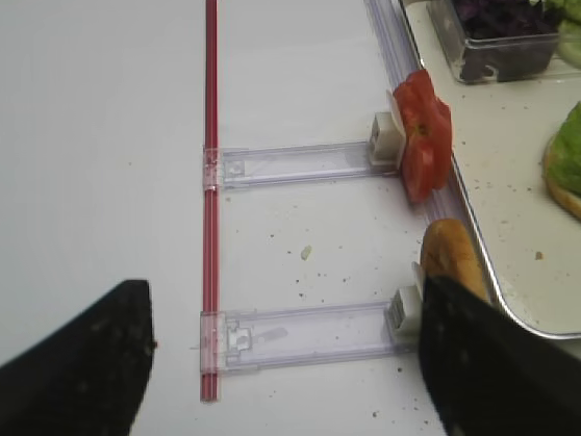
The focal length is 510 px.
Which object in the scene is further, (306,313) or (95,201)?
(95,201)

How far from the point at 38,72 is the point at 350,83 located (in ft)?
0.948

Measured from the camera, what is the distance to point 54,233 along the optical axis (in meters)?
0.378

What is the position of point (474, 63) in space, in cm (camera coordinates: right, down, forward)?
(15.6, -13.1, 43.4)

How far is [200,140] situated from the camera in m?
0.422

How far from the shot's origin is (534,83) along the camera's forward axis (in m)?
0.446

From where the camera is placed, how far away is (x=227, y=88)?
0.453 m

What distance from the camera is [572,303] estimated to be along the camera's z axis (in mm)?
342

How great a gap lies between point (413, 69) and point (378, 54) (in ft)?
0.121

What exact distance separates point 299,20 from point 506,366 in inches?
18.71

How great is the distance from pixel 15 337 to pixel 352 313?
0.728ft

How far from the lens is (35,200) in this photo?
0.394 m

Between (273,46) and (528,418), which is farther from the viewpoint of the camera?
(273,46)

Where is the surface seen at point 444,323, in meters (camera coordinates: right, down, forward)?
(0.031, 0.021, 0.106)

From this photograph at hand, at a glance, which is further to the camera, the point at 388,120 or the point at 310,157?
the point at 310,157

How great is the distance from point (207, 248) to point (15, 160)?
184 mm

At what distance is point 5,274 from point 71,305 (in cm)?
5.7

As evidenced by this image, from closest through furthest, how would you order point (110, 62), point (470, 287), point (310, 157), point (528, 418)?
point (528, 418)
point (470, 287)
point (310, 157)
point (110, 62)

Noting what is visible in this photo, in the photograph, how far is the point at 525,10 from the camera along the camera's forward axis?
1.535 feet

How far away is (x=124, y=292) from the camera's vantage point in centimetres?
10.7

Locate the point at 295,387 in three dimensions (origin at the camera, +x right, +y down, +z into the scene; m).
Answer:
(0.003, 0.104, 0.319)

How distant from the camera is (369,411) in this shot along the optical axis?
1.023 ft

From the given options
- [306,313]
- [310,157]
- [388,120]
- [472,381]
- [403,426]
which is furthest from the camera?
[310,157]
